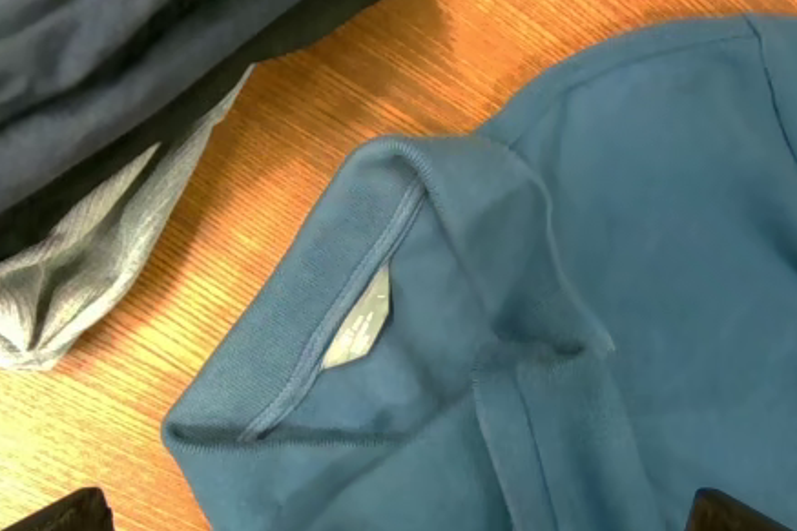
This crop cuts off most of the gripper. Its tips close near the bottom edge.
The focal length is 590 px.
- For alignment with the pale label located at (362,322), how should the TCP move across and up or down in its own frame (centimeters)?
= left: 1.7, down: 4.2
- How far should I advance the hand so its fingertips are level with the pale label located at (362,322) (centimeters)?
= 15.2
